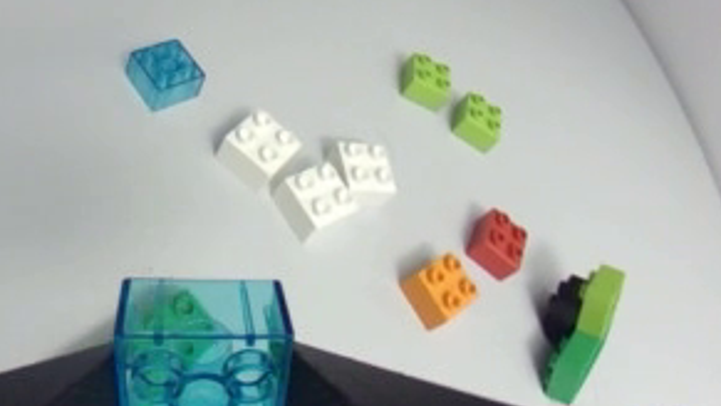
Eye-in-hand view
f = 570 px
How far is the spot at <266, 313> from where the picture was taken, in cm? Answer: ~9.8 centimeters.
How far is the spot at <164, 337> from where the picture was taken, in cm? Answer: ~8.7 centimeters.
How far is the spot at <313, 97> from where the picture was taken, in cm? Answer: ~35.3 centimeters.
How far is the spot at <199, 80> from where the picture was taken, in cm? Answer: ~29.5 centimeters.
How far is the spot at <209, 221> from where the picture was taken, in cm? Answer: ~27.5 centimeters.
How far is the spot at <117, 92> from where the picture was taken, in cm? Answer: ~28.4 centimeters.
What's the depth of the spot at <573, 21> in this frame, in cm? Answer: ~64.8 centimeters.
